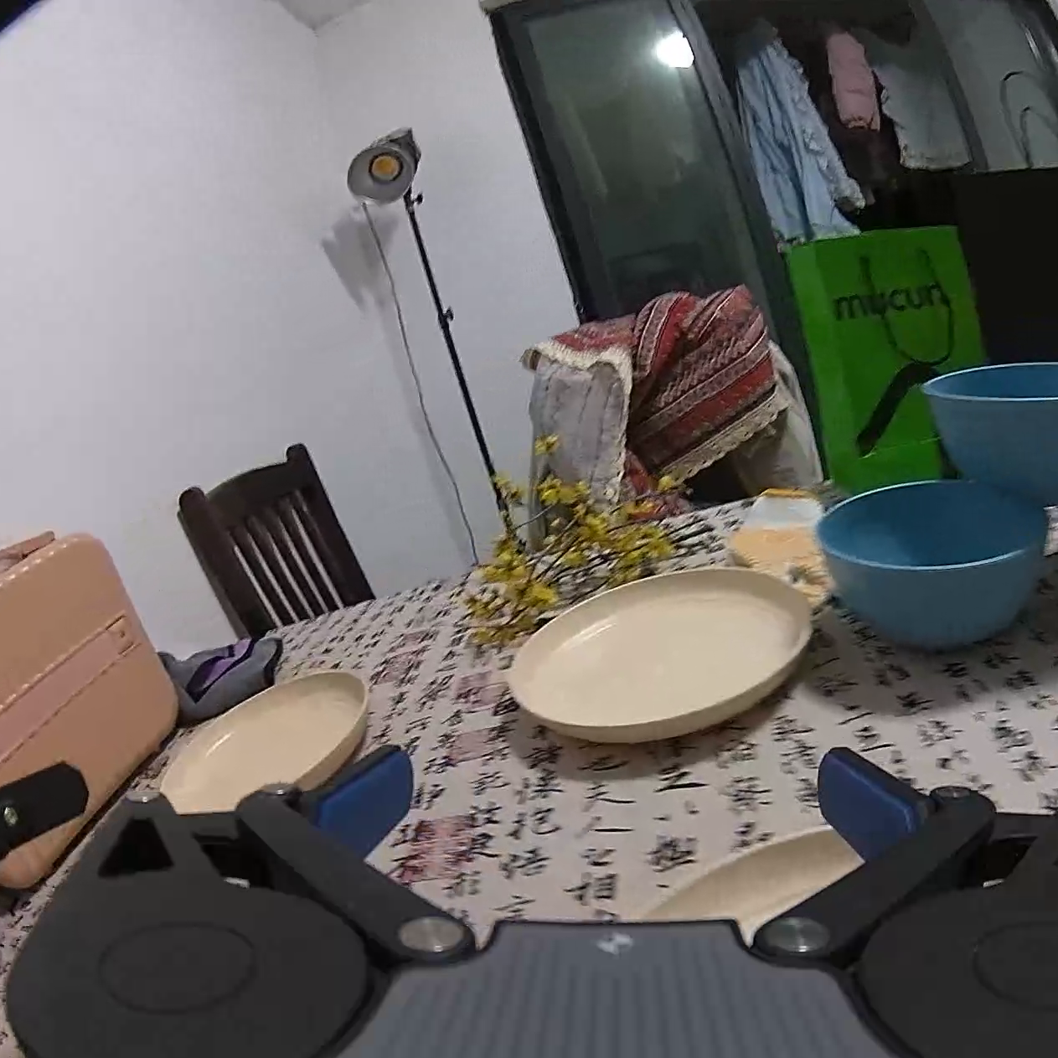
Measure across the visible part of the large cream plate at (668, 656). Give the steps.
Physical size: about 19.0 cm
Edges: (518, 702), (810, 611)
Size in the image = sqrt((810 - 518)^2 + (702 - 611)^2) = 306 px
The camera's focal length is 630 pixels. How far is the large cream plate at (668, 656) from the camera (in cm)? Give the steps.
Depth = focal length * physical size / size in the image = 630 * 19.0 / 306 = 39.1 cm
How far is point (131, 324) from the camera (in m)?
0.70
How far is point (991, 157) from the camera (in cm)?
154.2
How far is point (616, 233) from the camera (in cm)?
178.2
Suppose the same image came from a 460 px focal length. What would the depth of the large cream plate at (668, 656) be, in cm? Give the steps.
Depth = focal length * physical size / size in the image = 460 * 19.0 / 306 = 28.6 cm
